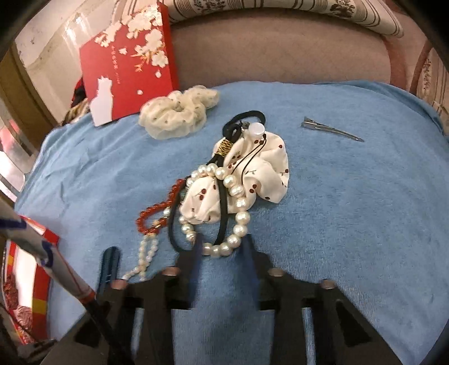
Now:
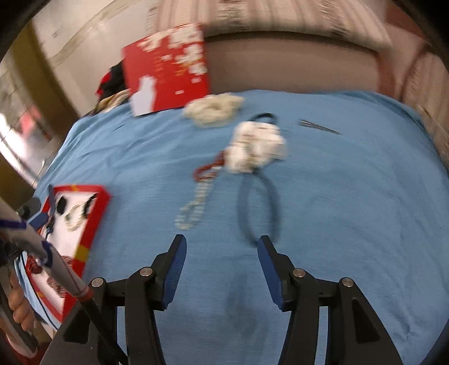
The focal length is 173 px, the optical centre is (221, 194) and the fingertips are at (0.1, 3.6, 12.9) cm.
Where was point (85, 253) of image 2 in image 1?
[43, 304]
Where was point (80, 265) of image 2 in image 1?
[41, 317]
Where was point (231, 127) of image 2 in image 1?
[198, 135]
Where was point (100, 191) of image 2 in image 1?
[47, 232]
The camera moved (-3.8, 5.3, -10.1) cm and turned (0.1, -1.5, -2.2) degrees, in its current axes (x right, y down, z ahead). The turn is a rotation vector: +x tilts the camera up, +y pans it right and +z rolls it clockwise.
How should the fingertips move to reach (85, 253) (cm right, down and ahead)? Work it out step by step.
Same point in image 1: (43, 304)
Lens distortion: too large to triangulate
Depth by eye ≈ 20.5 cm
Right of the camera ≈ -22.3 cm
Down from the camera ≈ 9.6 cm
Offset = (right, down, depth) - fingertips = (-22.3, 9.6, 20.5) - (0.1, 3.6, 12.9) = (-22.4, 6.0, 7.6) cm
Between the fingers? no
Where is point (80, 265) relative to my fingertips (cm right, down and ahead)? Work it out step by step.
Same point in image 1: (41, 317)
Lens distortion: too large to triangulate
Depth by eye ≈ 19.2 cm
Right of the camera ≈ -22.7 cm
Down from the camera ≈ 11.5 cm
Offset = (right, down, depth) - fingertips = (-22.7, 11.5, 19.2) - (0.1, 3.6, 12.9) = (-22.8, 7.9, 6.3) cm
Between the fingers? no
